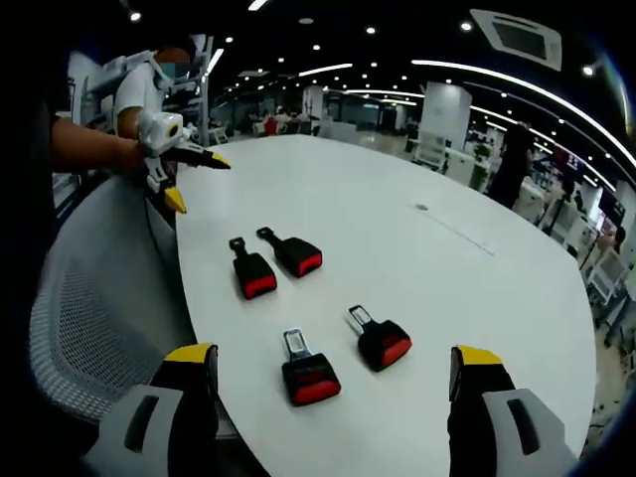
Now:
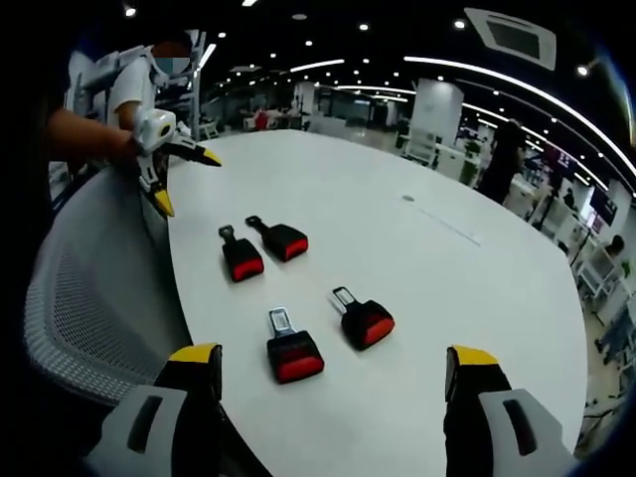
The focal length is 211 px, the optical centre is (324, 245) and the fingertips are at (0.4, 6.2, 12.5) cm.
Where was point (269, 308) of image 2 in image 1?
[284, 329]
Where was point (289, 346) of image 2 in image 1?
[305, 369]
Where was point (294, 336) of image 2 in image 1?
[310, 359]
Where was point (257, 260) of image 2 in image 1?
[270, 277]
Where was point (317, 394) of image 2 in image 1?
[333, 416]
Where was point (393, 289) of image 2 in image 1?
[408, 305]
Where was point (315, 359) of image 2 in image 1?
[332, 382]
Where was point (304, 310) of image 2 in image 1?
[320, 329]
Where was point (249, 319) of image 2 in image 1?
[264, 340]
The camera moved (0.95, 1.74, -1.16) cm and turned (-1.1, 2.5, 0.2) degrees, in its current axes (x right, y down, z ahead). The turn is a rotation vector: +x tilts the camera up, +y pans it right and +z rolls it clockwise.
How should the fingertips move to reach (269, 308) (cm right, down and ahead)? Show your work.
Same point in image 1: (284, 329)
Lens distortion: too large to triangulate
Depth by eye ≈ 26.1 cm
Right of the camera ≈ -7.1 cm
Down from the camera ≈ 8.2 cm
Offset = (right, down, depth) - fingertips = (-7.1, 8.2, 26.1) - (0.4, 6.2, 12.5) = (-7.5, 2.0, 13.6) cm
Between the fingers? no
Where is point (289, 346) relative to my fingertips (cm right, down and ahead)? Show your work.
Same point in image 1: (305, 369)
Lens distortion: too large to triangulate
Depth by eye ≈ 19.7 cm
Right of the camera ≈ -3.6 cm
Down from the camera ≈ 10.3 cm
Offset = (right, down, depth) - fingertips = (-3.6, 10.3, 19.7) - (0.4, 6.2, 12.5) = (-4.0, 4.1, 7.2) cm
Between the fingers? no
